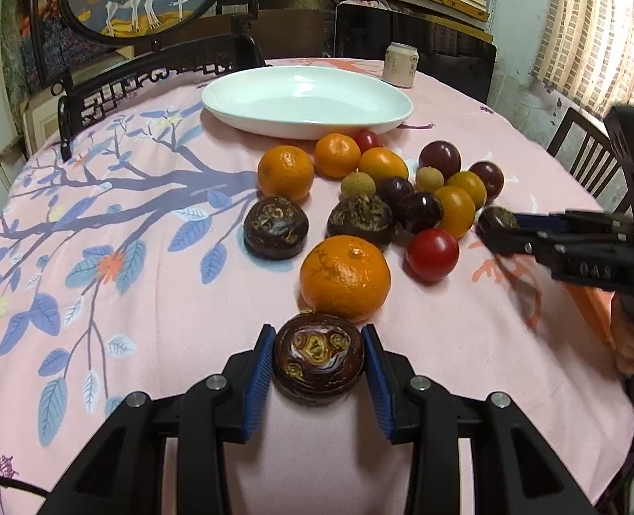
Operator: Less than 5 in between the lens and the white dish near x=308, y=99?
Robot: nope
Operator: Find the distance between the round worktop near x=147, y=290 and the camera. Use inches. A rough figure will do. Number only.
Robot: 5
Operator: How far from the camera would you say pixel x=158, y=268 is (inches)? A rough figure will do. Number only.
Robot: 6
Operator: Who's closer to the camera, pixel x=232, y=266 or the dark round fruit near x=317, y=361?
Robot: dark round fruit near x=317, y=361
